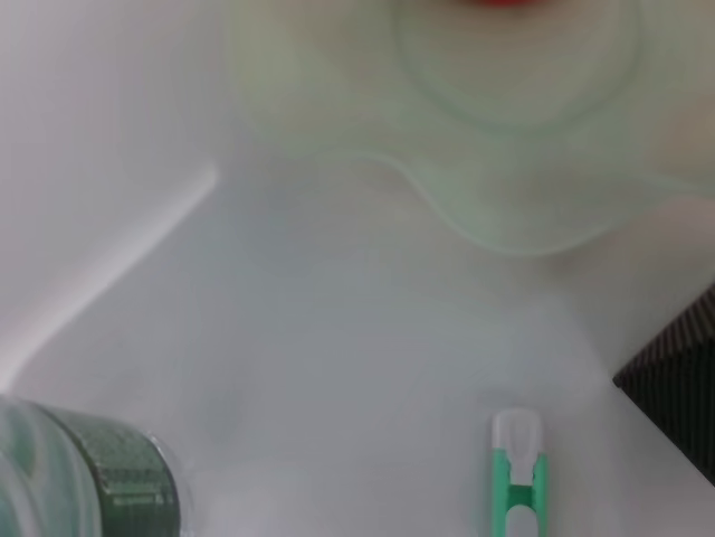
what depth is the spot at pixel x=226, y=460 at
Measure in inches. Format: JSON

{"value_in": 8.3}

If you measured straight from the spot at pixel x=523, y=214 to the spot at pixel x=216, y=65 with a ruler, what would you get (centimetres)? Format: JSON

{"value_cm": 12.5}

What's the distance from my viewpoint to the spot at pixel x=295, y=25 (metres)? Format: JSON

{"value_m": 0.250}

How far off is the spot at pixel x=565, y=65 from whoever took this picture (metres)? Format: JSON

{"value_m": 0.247}

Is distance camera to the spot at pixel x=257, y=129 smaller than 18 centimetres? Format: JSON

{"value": false}

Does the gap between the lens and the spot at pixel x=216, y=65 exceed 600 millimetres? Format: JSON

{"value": false}

